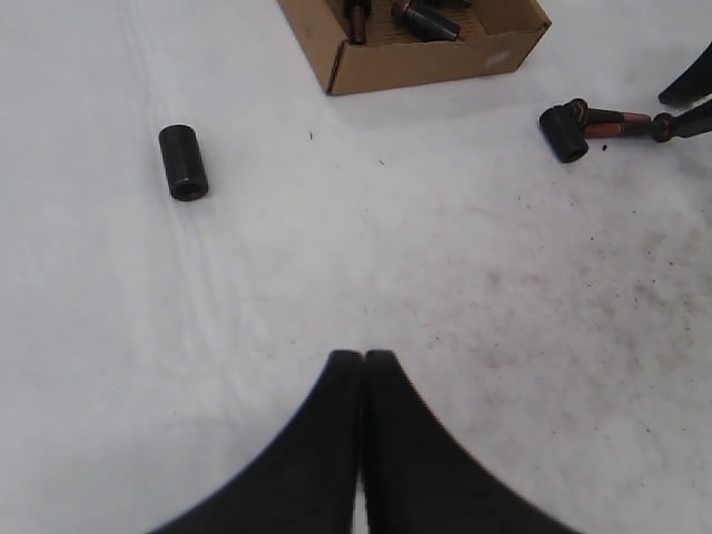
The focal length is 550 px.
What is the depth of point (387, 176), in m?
0.309
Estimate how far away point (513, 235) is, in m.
0.313
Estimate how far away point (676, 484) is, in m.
0.262
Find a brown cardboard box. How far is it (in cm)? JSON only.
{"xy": [495, 49], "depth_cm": 35.1}
